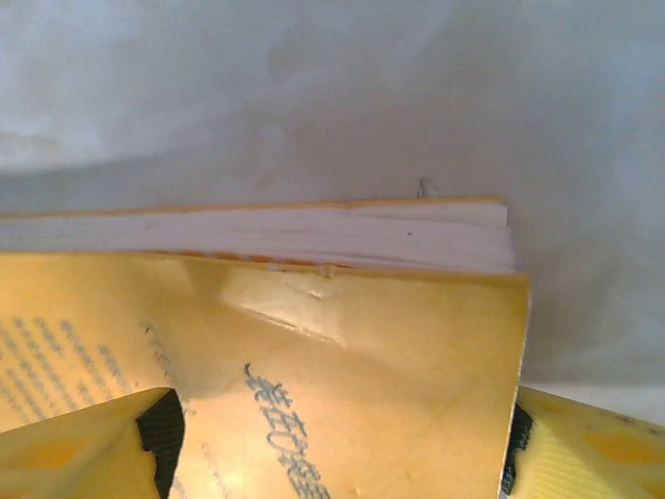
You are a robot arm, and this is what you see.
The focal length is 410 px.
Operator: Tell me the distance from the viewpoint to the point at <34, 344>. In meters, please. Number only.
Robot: 0.10
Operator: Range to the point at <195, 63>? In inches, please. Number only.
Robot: 3
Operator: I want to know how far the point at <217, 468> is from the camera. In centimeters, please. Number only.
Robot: 11
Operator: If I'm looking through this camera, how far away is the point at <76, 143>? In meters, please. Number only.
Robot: 0.09
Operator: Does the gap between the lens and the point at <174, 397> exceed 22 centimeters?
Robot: No.
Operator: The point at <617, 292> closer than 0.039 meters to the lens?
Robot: No.
